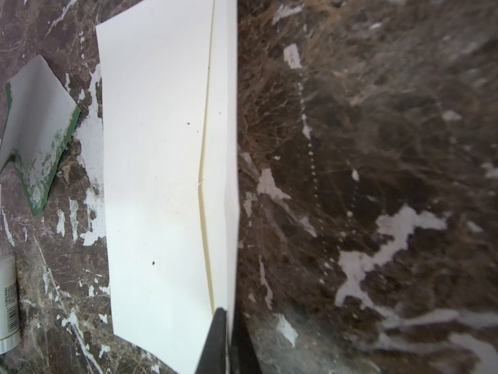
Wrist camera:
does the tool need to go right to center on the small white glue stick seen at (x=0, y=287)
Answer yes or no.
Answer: no
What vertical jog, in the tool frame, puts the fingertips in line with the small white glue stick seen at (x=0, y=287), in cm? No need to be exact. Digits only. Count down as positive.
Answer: 13
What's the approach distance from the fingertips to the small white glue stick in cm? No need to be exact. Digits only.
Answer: 11
